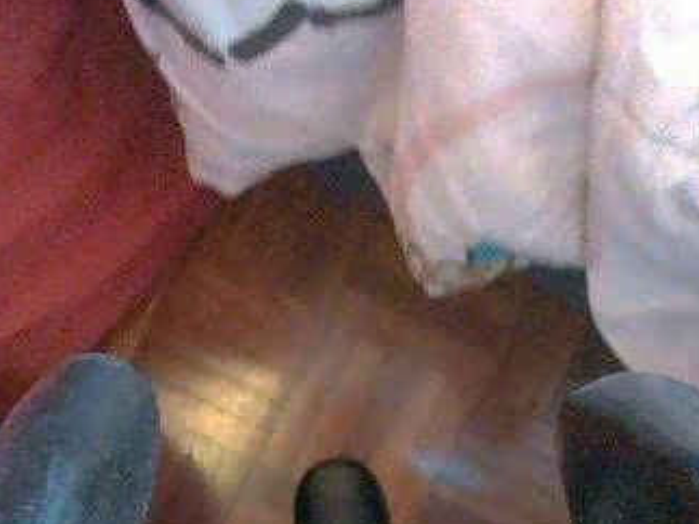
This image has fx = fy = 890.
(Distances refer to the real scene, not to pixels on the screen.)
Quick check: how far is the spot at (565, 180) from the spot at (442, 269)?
About 0.115 meters, straight-line.
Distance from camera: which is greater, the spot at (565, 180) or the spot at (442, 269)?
I'd go with the spot at (442, 269).
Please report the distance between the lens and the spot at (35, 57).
I'd say 0.391 meters.
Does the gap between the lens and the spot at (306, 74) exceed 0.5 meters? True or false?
False.
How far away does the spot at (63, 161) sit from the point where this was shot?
Maybe 0.443 meters.
